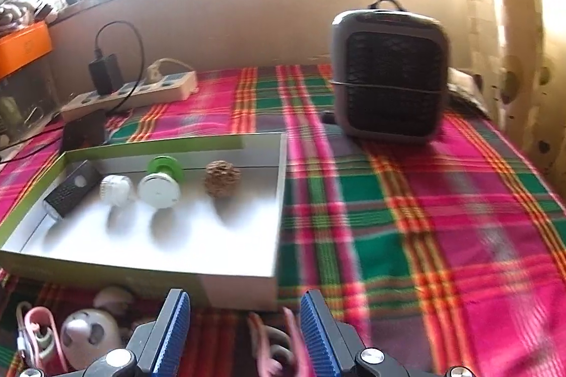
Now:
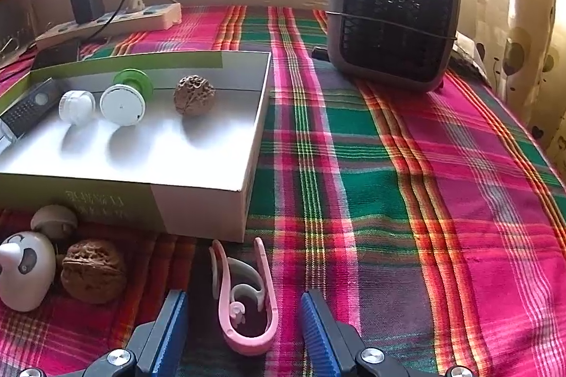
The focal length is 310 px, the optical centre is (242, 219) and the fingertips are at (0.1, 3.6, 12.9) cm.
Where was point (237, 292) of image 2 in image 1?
[271, 352]
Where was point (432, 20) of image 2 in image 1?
[426, 78]
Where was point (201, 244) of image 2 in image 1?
[240, 315]
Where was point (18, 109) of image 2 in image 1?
[61, 191]
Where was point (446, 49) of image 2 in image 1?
[441, 103]
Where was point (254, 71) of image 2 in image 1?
[271, 151]
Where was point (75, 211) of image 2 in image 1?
[132, 292]
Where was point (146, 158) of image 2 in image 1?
[186, 241]
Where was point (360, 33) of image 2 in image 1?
[362, 99]
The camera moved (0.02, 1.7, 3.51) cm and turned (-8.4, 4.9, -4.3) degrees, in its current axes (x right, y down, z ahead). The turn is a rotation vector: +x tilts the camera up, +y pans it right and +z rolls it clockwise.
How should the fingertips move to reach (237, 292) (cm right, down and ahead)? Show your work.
In image 1: (271, 352)
Lens distortion: too large to triangulate
Depth ≈ 11.7 cm
Right of the camera = (x − centre x) × depth / focal length = (237 − 242) × 11.7 / 310 = -0.2 cm
Down from the camera = (y − centre y) × depth / focal length = (292 − 219) × 11.7 / 310 = 2.8 cm
From the fingertips = (right, down, depth) − fingertips = (-0.2, 2.8, 11.7) − (0.1, 3.6, 12.9) = (-0.3, -0.8, -1.2) cm
Between the fingers? maybe
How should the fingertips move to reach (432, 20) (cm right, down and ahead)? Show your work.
In image 1: (426, 78)
Lens distortion: too large to triangulate
Depth ≈ 18.2 cm
Right of the camera ≈ 15.9 cm
Down from the camera ≈ -16.6 cm
From the fingertips = (right, down, depth) − fingertips = (15.9, -16.6, 18.2) − (0.1, 3.6, 12.9) = (15.8, -20.2, 5.3) cm
Between the fingers? no
